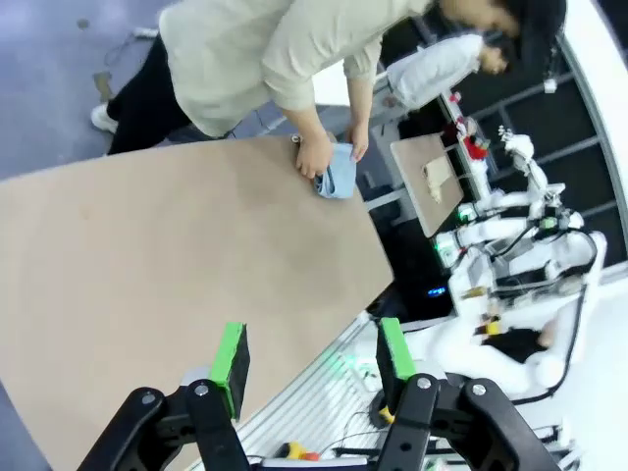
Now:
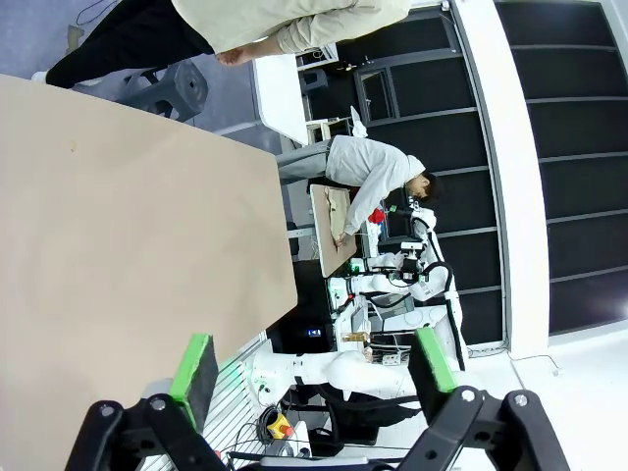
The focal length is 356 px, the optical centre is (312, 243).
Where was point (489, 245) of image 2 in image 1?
[595, 159]
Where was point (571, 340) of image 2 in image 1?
out of view
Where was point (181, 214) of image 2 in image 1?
[228, 234]
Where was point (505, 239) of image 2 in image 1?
[610, 151]
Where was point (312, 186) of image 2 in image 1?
[395, 146]
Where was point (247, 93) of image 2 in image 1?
hidden
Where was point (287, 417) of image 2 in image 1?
hidden
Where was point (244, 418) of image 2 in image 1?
[353, 408]
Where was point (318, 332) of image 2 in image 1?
[440, 290]
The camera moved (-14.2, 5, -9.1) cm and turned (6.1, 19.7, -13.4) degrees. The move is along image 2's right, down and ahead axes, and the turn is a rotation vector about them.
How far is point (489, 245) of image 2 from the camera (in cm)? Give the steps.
In image 1: (595, 159)
Lens distortion: too large to triangulate
Depth by eye ≈ 456.1 cm
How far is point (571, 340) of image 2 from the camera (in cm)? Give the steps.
In image 1: out of view, so can't triangulate
Depth by eye ≈ 413.9 cm
